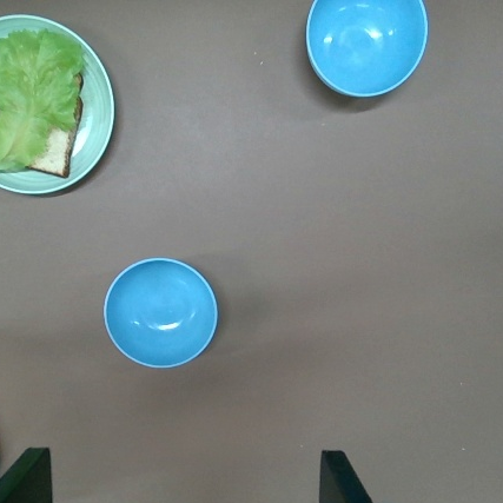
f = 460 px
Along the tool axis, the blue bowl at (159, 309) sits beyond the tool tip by 42.8 cm.
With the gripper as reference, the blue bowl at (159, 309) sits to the left.
